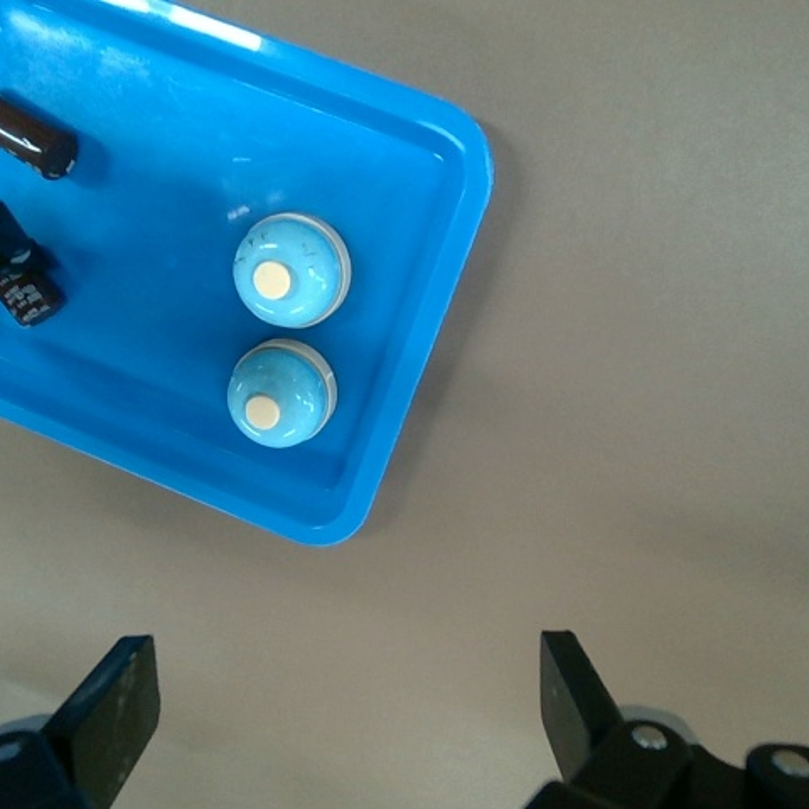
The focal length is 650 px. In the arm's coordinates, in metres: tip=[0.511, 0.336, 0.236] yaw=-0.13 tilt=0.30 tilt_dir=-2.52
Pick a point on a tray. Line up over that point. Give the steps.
Tray: at (213, 127)
Spot straight below the gripper: (455, 384)
Error right in the image ≈ -0.138 m
Error up in the image ≈ 0.144 m
Image right, in the arm's axes = (cos(yaw), sin(yaw)) = (cos(-0.13), sin(-0.13)) = (0.992, -0.130)
Image up, in the arm's axes = (-sin(yaw), cos(yaw)) = (0.130, 0.992)
Move = error right × image right + error up × image up = -0.138 × (0.992, -0.130) + 0.144 × (0.130, 0.992) = (-0.118, 0.161) m
New position = tip + move = (0.511, 0.336) + (-0.118, 0.161) = (0.393, 0.497) m
Distance to move = √((-0.118)² + 0.161²) = 0.200 m
Lined up to begin with (within 0.02 m)? 0.200 ≥ 0.02, so no
